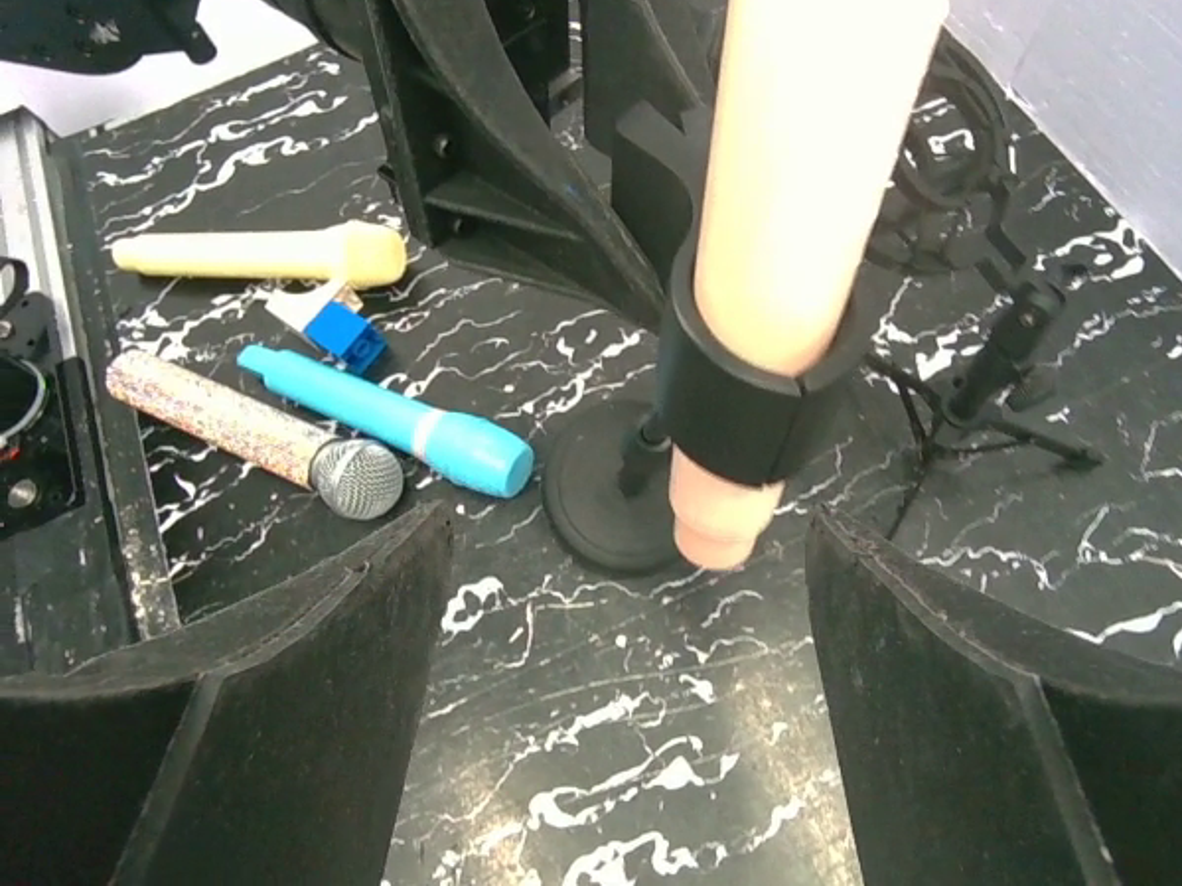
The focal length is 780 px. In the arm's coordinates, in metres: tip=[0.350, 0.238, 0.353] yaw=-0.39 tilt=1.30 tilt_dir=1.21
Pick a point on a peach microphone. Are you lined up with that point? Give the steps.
Peach microphone: pixel (835, 18)
Spot straight below the gripper: (679, 697)
Offset right in the image ~ 0.036 m
Offset up in the image ~ 0.052 m
Image right, in the arm's axes = (cos(yaw), sin(yaw)) = (cos(-0.39), sin(-0.39)) = (0.925, -0.380)
Image up, in the arm's axes = (-sin(yaw), cos(yaw)) = (0.380, 0.925)
Move = offset right * image right + offset up * image up = 0.036 * (0.925, -0.380) + 0.052 * (0.380, 0.925) = (0.053, 0.034) m
Goal = tip + move = (0.350, 0.238) + (0.053, 0.034) = (0.403, 0.272) m
Distance to move = sqrt(0.053**2 + 0.034**2) = 0.063 m
Lined up (within 0.02 m)? 0.063 >= 0.02, so no
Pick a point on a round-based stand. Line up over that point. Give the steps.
Round-based stand: pixel (612, 516)
Spot straight below the gripper: (679, 697)
Offset right in the image ~ -0.038 m
Offset up in the image ~ 0.105 m
Image right, in the arm's axes = (cos(yaw), sin(yaw)) = (cos(-0.39), sin(-0.39)) = (0.925, -0.380)
Image up, in the arm's axes = (-sin(yaw), cos(yaw)) = (0.380, 0.925)
Move = offset right * image right + offset up * image up = -0.038 * (0.925, -0.380) + 0.105 * (0.380, 0.925) = (0.005, 0.112) m
Goal = tip + move = (0.350, 0.238) + (0.005, 0.112) = (0.355, 0.350) m
Distance to move = sqrt(0.005**2 + 0.112**2) = 0.112 m
Already lined up (within 0.02 m)? 0.112 >= 0.02, so no
